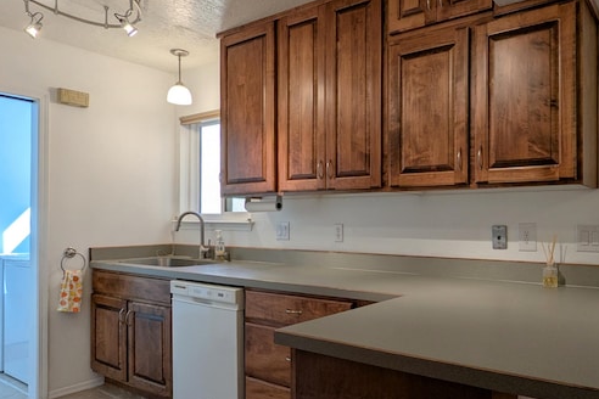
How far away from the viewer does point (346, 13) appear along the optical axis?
242 centimetres

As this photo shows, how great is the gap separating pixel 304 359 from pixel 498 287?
108cm

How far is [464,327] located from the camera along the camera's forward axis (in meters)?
1.24

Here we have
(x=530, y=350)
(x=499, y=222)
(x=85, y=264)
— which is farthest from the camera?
(x=85, y=264)

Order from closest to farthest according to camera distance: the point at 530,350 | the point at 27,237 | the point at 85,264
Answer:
the point at 530,350, the point at 85,264, the point at 27,237

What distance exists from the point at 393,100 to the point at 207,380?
5.59 ft

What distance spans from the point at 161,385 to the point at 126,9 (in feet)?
6.99

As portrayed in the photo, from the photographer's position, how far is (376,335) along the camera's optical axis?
1.18 meters

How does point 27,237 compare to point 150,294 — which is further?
point 27,237

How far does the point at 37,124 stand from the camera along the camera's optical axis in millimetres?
3177

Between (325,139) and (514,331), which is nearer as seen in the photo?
(514,331)

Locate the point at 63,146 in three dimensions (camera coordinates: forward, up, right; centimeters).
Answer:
(327, 35, -155)

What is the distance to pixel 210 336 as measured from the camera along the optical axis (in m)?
2.51

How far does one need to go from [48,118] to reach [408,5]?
236 cm

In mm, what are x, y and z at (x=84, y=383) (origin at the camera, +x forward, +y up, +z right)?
(3317, -1261, -1464)

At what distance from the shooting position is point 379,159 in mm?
2258

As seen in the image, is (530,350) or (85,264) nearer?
(530,350)

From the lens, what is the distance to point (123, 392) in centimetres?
324

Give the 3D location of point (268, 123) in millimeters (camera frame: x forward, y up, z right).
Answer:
(2723, 424, -171)

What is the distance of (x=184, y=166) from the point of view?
3.87 m

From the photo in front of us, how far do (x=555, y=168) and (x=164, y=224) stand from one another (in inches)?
115

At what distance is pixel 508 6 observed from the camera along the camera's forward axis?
1857mm

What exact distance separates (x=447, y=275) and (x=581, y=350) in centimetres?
130
